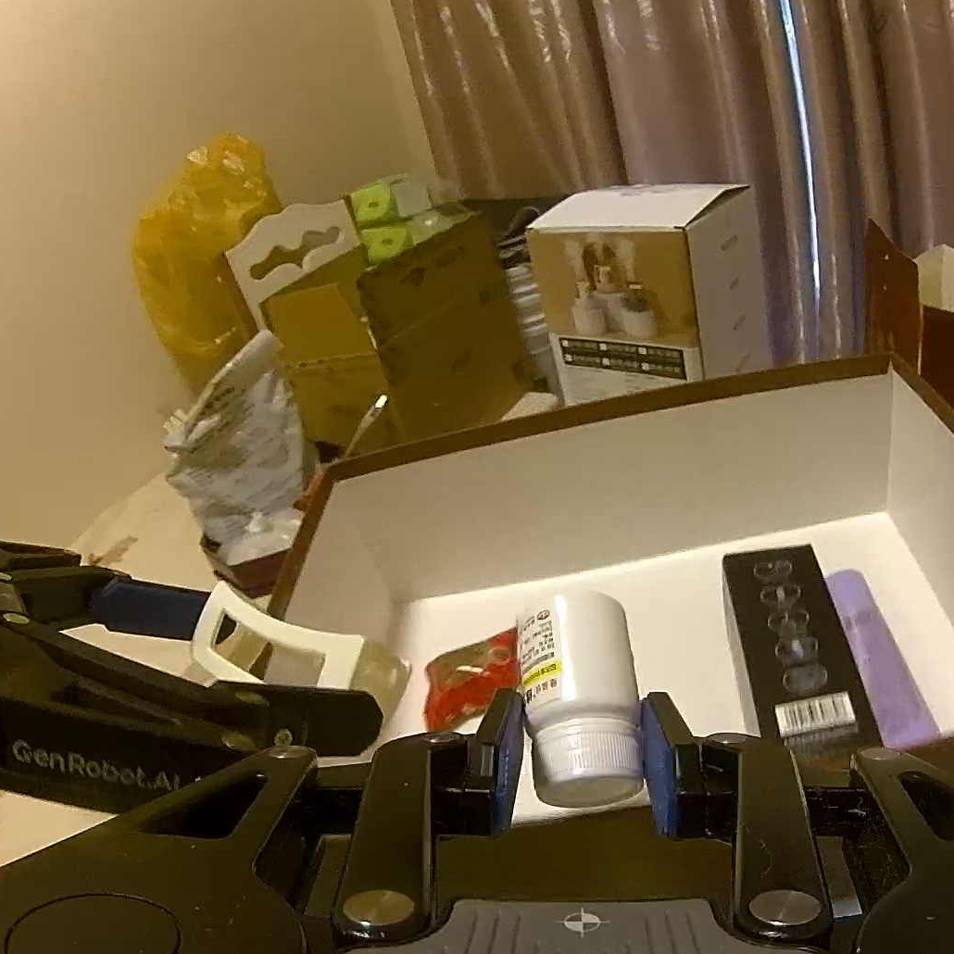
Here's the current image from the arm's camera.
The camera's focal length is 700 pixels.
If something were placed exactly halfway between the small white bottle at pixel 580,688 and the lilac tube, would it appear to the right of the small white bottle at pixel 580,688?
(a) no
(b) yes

b

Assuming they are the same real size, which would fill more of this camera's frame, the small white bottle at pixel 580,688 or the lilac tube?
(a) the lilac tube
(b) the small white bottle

b

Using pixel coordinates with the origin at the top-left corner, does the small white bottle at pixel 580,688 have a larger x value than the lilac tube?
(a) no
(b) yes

a

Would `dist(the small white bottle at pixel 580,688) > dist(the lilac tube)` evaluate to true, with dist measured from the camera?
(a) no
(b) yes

a

